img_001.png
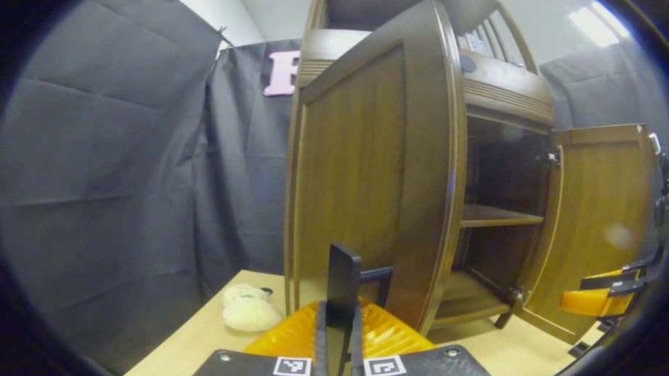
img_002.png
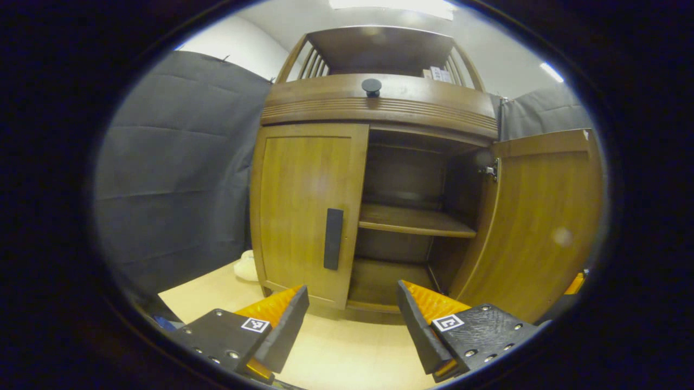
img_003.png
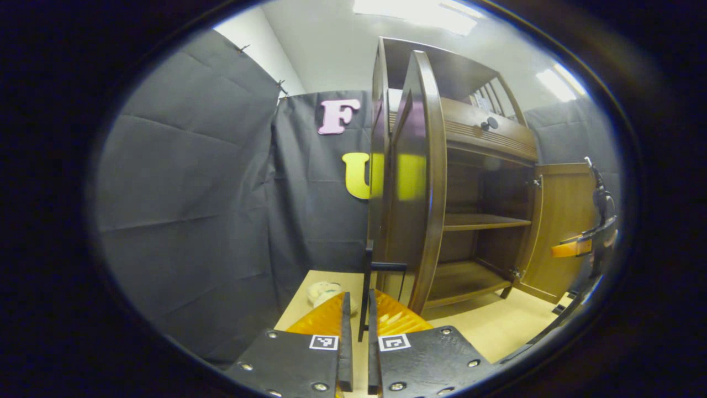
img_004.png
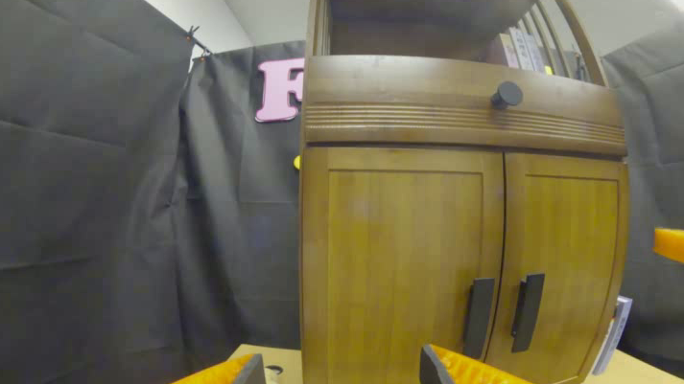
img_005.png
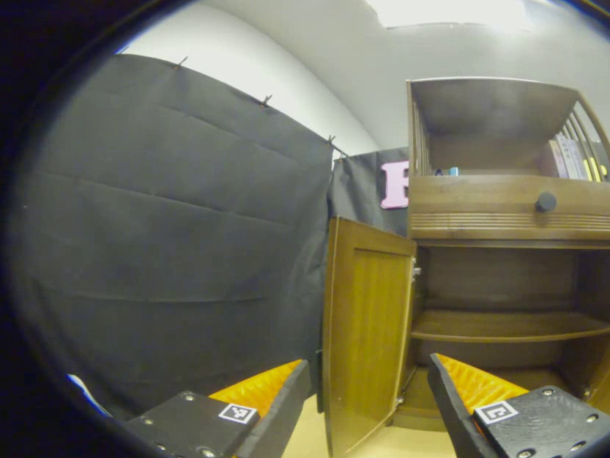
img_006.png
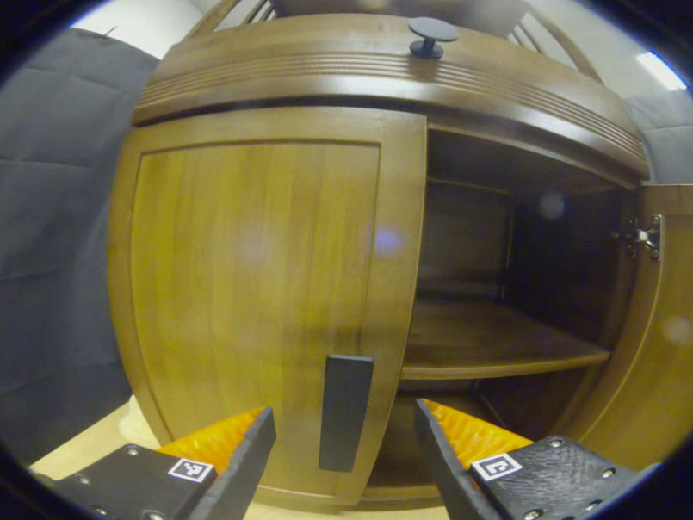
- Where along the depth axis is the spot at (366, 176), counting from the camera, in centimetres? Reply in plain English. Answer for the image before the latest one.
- Along the camera's viewing axis, the spot at (366, 176) is 132.1 centimeters out.
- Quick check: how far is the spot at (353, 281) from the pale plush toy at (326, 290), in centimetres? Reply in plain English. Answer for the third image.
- The pale plush toy at (326, 290) lies at a distance from the spot at (353, 281) of about 26.9 centimeters.
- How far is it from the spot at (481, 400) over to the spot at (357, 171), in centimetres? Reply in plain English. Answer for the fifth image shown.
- Measured point to point, the spot at (481, 400) and the spot at (357, 171) are 141.8 centimeters apart.
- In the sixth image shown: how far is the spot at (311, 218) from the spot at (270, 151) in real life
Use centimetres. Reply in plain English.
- The straight-line distance between the spot at (270, 151) and the spot at (311, 218) is 5.2 centimeters.
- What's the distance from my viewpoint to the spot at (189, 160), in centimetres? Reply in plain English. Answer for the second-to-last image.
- The camera depth at the spot at (189, 160) is 87.3 centimeters.
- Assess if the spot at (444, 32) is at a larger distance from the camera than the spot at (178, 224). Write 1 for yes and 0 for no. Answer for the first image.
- 0
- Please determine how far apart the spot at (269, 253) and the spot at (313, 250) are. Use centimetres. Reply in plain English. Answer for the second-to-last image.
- The straight-line distance between the spot at (269, 253) and the spot at (313, 250) is 29.0 centimeters.
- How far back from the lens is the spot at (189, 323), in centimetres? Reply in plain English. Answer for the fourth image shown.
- As far as I can tell, the spot at (189, 323) is 96.2 centimeters from the camera.
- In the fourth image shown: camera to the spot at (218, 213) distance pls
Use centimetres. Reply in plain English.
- From the lens, the spot at (218, 213) is about 99.0 centimeters away.
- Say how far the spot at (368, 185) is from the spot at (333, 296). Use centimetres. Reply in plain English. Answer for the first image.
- The segment joining the spot at (368, 185) and the spot at (333, 296) has a length of 10.8 centimeters.
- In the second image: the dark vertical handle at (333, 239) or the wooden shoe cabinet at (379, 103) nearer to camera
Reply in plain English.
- Out of the dark vertical handle at (333, 239) and the wooden shoe cabinet at (379, 103), closest to the camera is the wooden shoe cabinet.
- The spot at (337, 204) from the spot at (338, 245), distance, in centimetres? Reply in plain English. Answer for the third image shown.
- Straight-line distance, the spot at (337, 204) to the spot at (338, 245): 27.4 centimeters.
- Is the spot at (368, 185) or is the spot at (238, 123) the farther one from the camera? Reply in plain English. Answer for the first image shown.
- Seen from the camera, of the spot at (368, 185) and the spot at (238, 123) the further one is the spot at (238, 123).
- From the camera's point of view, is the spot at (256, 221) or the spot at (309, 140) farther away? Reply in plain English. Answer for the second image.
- Seen from the camera, of the spot at (309, 140) and the spot at (256, 221) the further one is the spot at (256, 221).
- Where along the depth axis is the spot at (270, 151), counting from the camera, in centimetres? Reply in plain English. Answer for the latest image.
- The z-distance from the camera to the spot at (270, 151) is 14.5 centimeters.
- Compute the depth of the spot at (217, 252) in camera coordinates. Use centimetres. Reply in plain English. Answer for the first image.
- Measured from the camera, the spot at (217, 252) is 98.7 centimeters away.
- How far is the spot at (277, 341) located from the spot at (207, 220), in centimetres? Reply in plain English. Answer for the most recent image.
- The Euclidean distance from the spot at (277, 341) to the spot at (207, 220) measures 9.5 centimeters.
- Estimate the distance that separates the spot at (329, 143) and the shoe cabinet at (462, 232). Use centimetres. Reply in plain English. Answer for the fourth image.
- The segment joining the spot at (329, 143) and the shoe cabinet at (462, 232) has a length of 19.9 centimeters.
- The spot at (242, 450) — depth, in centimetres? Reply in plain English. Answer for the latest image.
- The spot at (242, 450) sits 8.1 centimeters from the camera.
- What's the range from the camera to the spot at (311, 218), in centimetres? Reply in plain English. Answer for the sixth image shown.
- The spot at (311, 218) appears at a camera distance of 15.0 centimeters.
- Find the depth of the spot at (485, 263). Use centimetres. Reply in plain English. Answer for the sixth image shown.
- The spot at (485, 263) appears at a camera distance of 47.3 centimeters.
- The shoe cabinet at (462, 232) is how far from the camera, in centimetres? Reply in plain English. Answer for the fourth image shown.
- Measured from the camera, the shoe cabinet at (462, 232) is 34.4 centimeters away.
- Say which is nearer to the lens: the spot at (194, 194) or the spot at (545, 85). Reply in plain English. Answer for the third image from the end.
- For the spot at (194, 194) versus the spot at (545, 85), closer to the camera is the spot at (545, 85).
